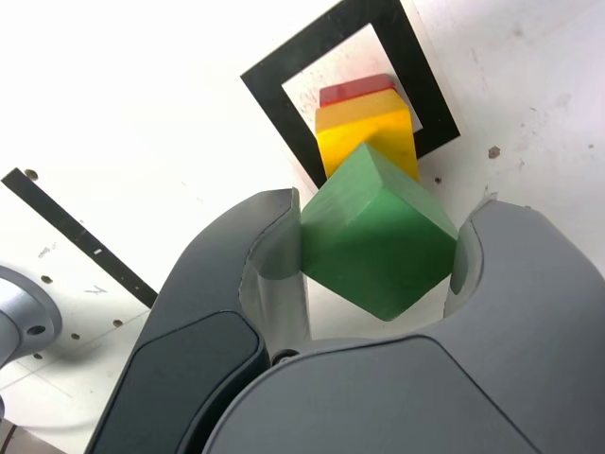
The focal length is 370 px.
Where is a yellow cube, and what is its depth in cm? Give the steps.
Pixel: (376, 118)
Opposite edges: (319, 146), (412, 133)
Size in the image = √((412 - 319)² + (146 - 133)²) = 94 px
True size ≈ 4.0 cm
Distance = focal length · true size / size in the image = 370 · 4.0 / 94 = 15.7 cm
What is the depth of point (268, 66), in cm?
21.9
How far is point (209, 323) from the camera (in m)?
0.073
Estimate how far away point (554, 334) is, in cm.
6.0
